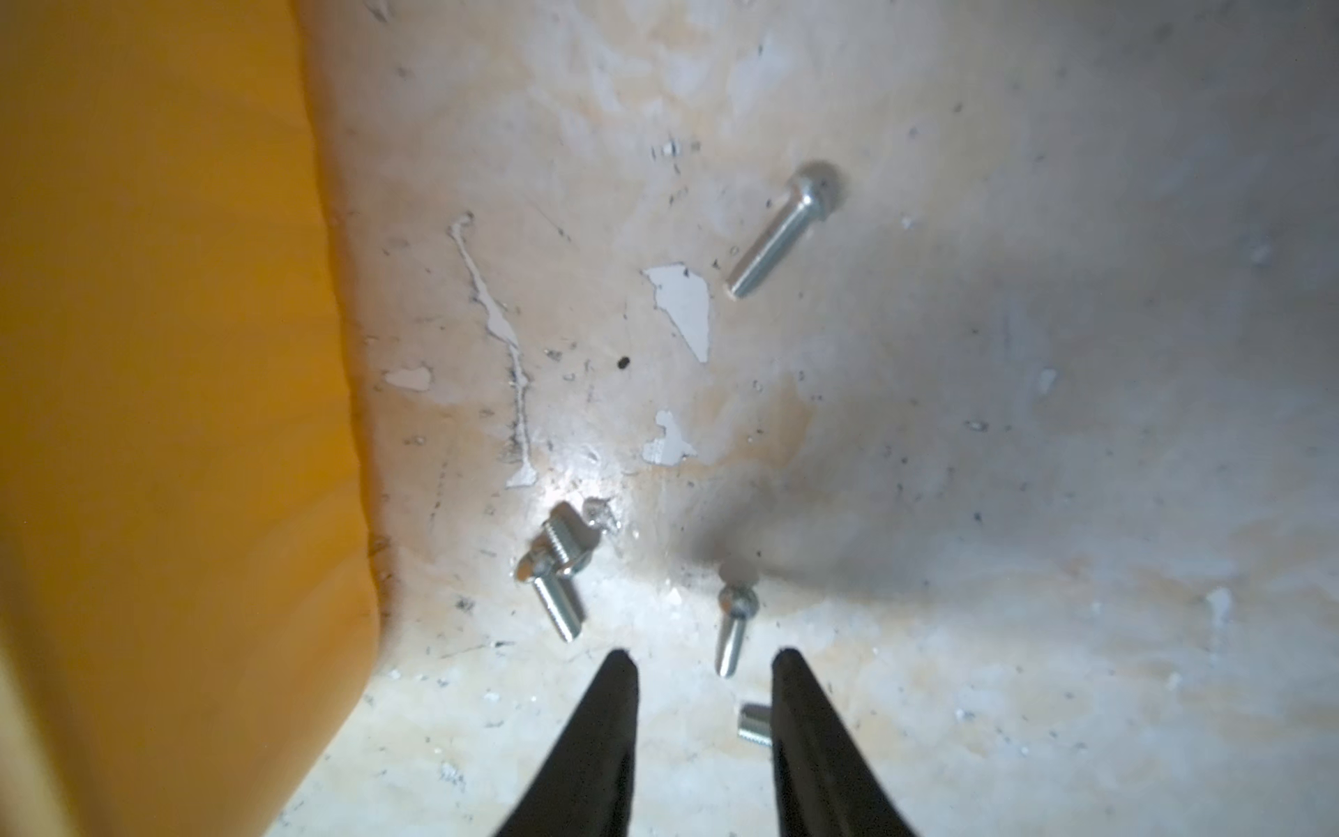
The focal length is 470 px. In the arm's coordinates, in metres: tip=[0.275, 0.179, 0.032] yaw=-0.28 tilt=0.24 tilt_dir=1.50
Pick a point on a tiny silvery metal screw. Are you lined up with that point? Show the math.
Tiny silvery metal screw: at (816, 184)
Where the gripper would land: (700, 610)
Offset right in the picture ≈ 0.021 m
Offset up in the picture ≈ 0.090 m
Picture right, in the arm's axes = (cos(yaw), sin(yaw)) = (cos(-0.28), sin(-0.28)) = (0.961, -0.276)
Picture up, in the arm's axes = (-sin(yaw), cos(yaw)) = (0.276, 0.961)
Move = offset right · picture right + offset up · picture up = 0.021 · (0.961, -0.276) + 0.090 · (0.276, 0.961) = (0.045, 0.081) m
New position = tip + move = (0.275, 0.179) + (0.045, 0.081) = (0.320, 0.260) m
Distance to move = √(0.045² + 0.081²) = 0.093 m
Lined up (within 0.02 m)? 0.093 ≥ 0.02, so no
